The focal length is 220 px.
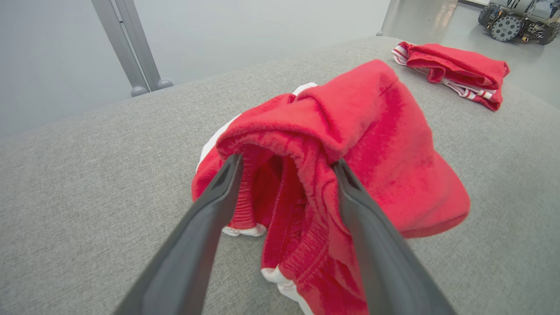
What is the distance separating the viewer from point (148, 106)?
0.947 feet

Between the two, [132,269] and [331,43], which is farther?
[331,43]

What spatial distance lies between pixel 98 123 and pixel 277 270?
0.281 meters

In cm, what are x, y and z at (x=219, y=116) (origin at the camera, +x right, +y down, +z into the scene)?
(-7.5, -4.2, 26.5)

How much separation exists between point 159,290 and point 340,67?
402 millimetres

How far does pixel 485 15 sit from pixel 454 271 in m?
3.274

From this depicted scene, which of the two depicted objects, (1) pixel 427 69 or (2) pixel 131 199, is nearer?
(2) pixel 131 199

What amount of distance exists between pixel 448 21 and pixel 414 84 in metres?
2.983

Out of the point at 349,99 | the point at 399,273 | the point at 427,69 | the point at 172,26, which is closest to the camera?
the point at 399,273

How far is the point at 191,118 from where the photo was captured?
0.856 ft

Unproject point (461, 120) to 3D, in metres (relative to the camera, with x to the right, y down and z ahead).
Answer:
(0.254, -0.041, 0.291)

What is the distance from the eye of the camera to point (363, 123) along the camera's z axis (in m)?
0.106

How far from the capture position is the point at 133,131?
242mm

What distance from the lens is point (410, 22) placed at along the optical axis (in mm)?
2260

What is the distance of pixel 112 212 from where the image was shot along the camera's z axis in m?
0.171

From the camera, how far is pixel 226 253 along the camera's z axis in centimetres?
15.6

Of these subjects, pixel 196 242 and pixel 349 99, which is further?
pixel 349 99

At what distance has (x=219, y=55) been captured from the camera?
63.1 centimetres

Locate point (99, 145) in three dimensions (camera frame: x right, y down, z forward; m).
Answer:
(-0.194, -0.005, 0.224)

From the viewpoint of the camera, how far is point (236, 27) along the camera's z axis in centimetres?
61.0

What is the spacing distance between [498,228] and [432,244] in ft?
0.270

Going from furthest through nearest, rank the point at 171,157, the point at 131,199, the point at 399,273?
1. the point at 171,157
2. the point at 131,199
3. the point at 399,273

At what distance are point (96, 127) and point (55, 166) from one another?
0.065m
